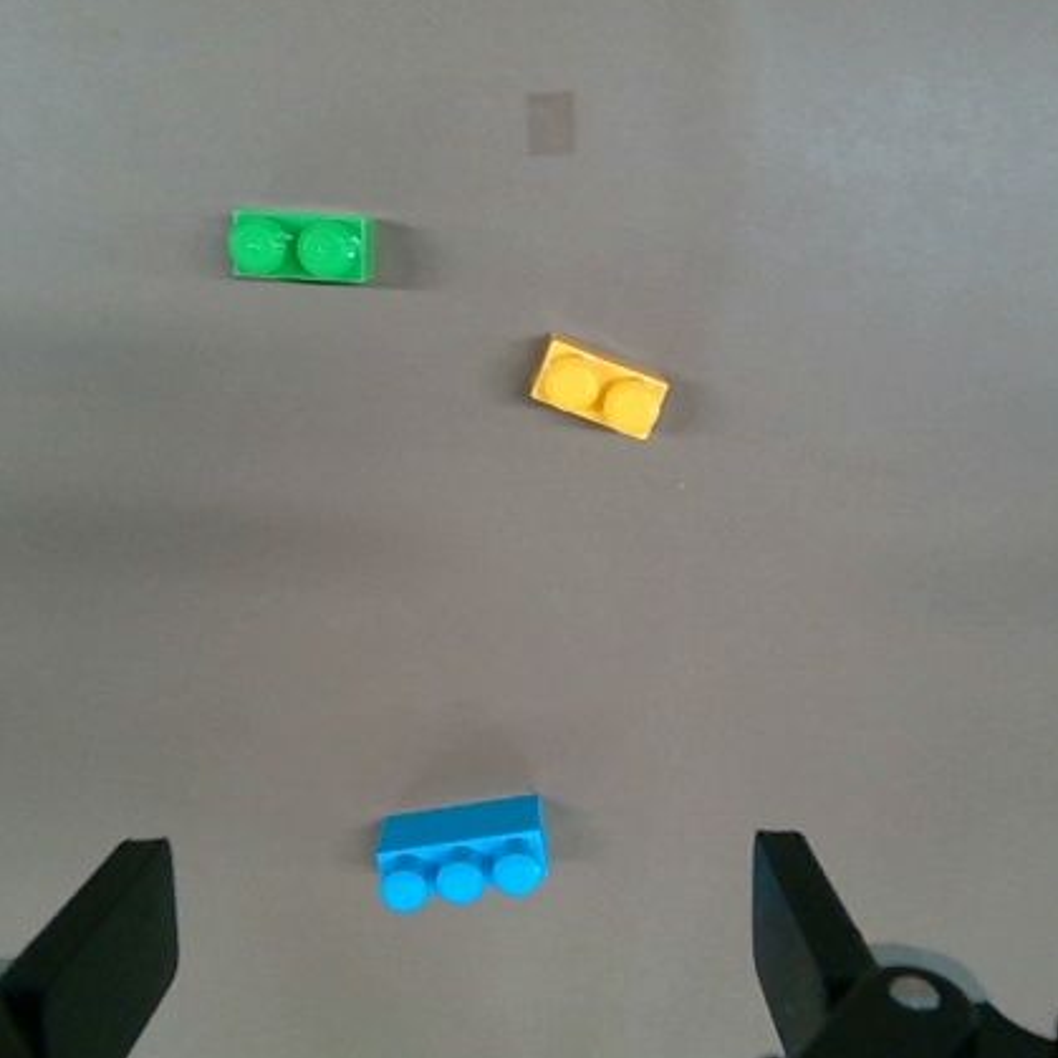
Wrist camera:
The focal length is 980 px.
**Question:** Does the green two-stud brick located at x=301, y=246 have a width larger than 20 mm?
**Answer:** yes

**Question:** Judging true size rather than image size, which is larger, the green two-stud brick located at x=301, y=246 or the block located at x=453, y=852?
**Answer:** block

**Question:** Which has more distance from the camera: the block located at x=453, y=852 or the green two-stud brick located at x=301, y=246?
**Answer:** block

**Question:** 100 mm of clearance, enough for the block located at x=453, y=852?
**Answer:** yes

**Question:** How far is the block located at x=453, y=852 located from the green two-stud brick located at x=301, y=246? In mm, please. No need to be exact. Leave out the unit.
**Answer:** 338

